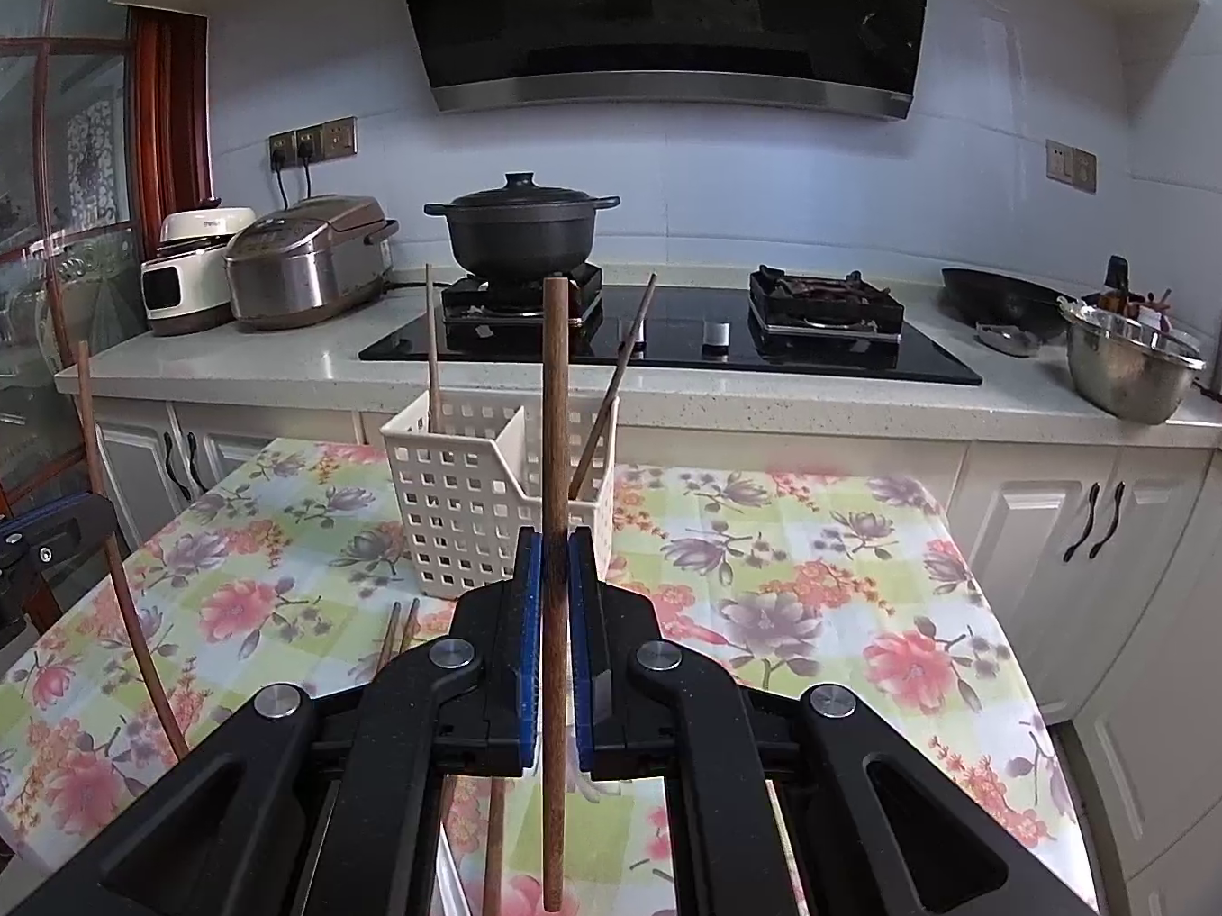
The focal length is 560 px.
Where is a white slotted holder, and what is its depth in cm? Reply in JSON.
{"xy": [466, 484], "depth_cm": 35.8}
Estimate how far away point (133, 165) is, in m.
1.028
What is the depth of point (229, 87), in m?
1.081
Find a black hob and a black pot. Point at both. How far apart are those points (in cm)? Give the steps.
Black hob: pixel (676, 321), depth ≈ 77.7 cm
Black pot: pixel (521, 231), depth ≈ 73.6 cm
Difference across the image ≈ 24.9 cm
Depth difference = 77.7 - 73.6 = 4.1 cm
Total distance = √(difference across the image² + depth difference²) = √(24.9² + 4.1²) = 25.2 cm
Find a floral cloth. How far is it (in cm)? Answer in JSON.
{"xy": [801, 581], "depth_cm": 40.7}
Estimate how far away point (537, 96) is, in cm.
90.3
